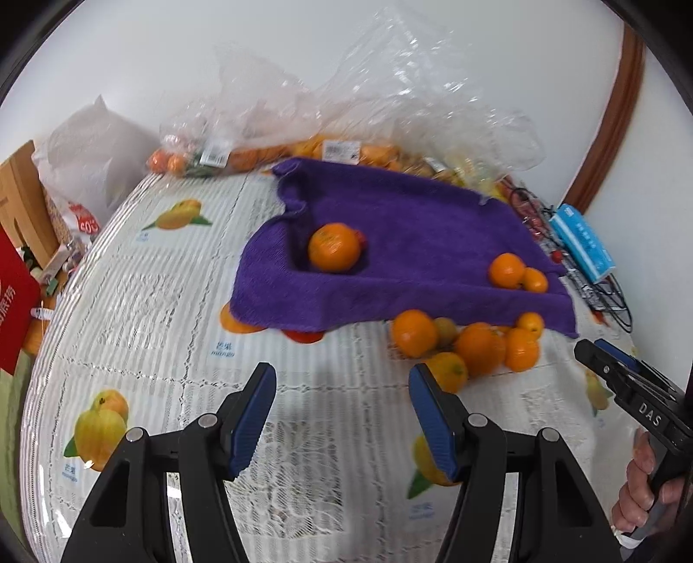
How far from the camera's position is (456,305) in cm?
20.6

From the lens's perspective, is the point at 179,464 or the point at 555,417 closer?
the point at 179,464

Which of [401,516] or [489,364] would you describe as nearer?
[401,516]

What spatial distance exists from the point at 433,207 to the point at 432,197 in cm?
1.6

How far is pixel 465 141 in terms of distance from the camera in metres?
0.287

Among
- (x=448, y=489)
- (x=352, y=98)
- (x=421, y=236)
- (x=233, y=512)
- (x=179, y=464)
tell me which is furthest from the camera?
(x=421, y=236)

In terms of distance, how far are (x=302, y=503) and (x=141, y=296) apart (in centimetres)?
20.3

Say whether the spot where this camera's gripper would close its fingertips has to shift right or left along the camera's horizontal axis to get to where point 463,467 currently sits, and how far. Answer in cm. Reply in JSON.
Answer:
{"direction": "right", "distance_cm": 3.5}

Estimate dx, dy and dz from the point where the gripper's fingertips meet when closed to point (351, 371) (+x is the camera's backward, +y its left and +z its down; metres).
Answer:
(-0.051, -0.007, 0.015)

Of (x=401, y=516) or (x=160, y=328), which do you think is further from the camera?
(x=160, y=328)

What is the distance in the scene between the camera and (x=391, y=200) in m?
0.332

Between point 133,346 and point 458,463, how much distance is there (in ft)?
0.709

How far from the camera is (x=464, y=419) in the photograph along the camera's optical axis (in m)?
0.074

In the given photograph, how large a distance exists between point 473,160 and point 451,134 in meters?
0.048

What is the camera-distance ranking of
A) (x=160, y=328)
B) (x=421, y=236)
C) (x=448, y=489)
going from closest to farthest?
1. (x=448, y=489)
2. (x=160, y=328)
3. (x=421, y=236)

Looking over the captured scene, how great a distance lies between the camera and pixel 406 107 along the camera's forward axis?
28.2cm

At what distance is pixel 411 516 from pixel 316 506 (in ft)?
0.193

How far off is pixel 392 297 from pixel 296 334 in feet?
0.248

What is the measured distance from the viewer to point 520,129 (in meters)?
0.198

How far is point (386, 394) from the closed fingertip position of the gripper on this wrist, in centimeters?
6.2

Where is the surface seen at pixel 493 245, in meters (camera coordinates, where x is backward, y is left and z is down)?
(-0.318, -0.208, -0.076)

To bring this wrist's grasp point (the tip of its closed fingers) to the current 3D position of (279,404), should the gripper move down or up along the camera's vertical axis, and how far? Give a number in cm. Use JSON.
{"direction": "down", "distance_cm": 3.1}

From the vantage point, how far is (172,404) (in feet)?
0.458

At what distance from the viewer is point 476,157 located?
0.962 ft

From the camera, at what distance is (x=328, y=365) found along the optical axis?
0.181m

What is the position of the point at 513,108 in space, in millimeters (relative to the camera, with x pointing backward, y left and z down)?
(-356, -357, -402)

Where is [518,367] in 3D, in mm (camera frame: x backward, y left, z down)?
(-191, -153, 58)
